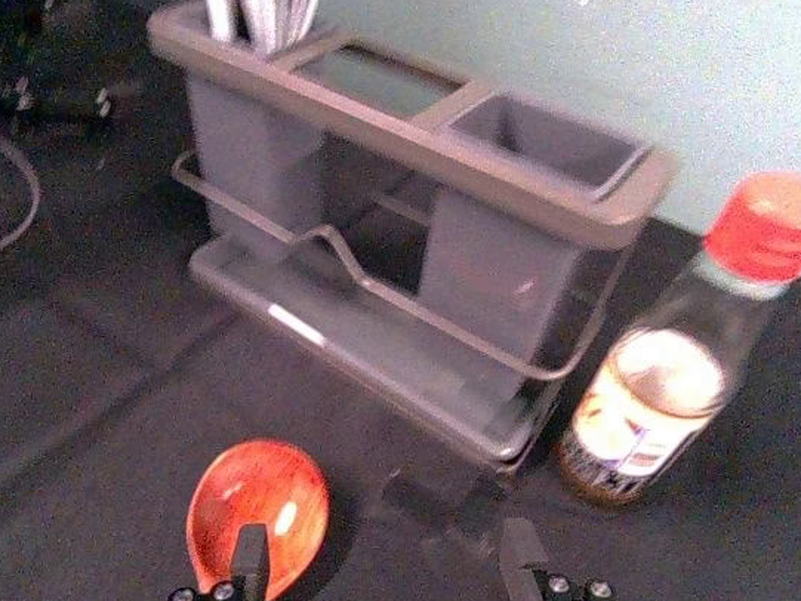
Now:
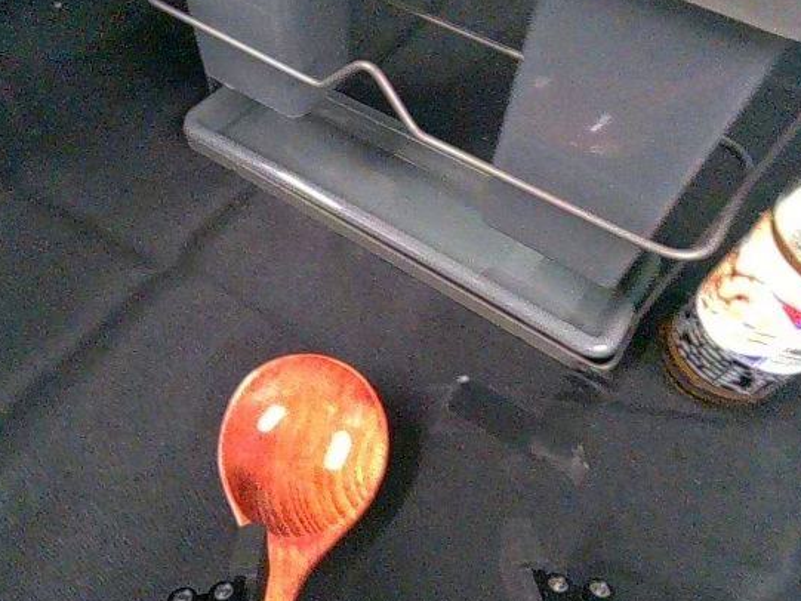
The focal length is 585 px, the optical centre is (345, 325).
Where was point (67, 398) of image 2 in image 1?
[68, 469]
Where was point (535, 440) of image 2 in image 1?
[451, 522]
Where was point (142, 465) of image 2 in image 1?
[124, 527]
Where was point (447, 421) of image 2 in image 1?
[380, 505]
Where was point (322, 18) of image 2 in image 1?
[301, 194]
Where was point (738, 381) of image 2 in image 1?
[606, 482]
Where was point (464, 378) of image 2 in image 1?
[396, 472]
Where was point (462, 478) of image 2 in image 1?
[388, 552]
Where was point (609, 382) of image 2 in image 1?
[514, 481]
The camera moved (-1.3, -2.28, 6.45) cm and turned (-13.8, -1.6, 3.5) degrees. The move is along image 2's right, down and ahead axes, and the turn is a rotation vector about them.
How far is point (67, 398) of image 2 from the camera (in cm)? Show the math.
Same point in image 1: (68, 469)
Lens distortion: small
Without the rotation = (68, 469) rotated by (13.8, 1.6, -3.5) degrees = (101, 340)
Shift in y = 340 - 398 = -58 px
Pixels from centre = 340 - 325 = 15 px
Depth = (focal length × move down - pixels from centre × move ahead) / shift = (585 × (-2.28) - 15 × 6.45) / (-58) = (-1333.8 - 96.75) / (-58) = -1430.55 / (-58) = 24.7 cm
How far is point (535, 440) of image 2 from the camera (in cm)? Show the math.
Same point in image 1: (451, 522)
Lens distortion: small
Without the rotation = (451, 522) rotated by (13.8, 1.6, -3.5) degrees = (470, 368)
Shift in y = 368 - 440 = -72 px
Pixels from centre = 368 - 325 = 43 px
Depth = (focal length × move down - pixels from centre × move ahead) / shift = (585 × (-2.28) - 43 × 6.45) / (-72) = (-1333.8 - 277.35) / (-72) = -1611.15 / (-72) = 22.4 cm
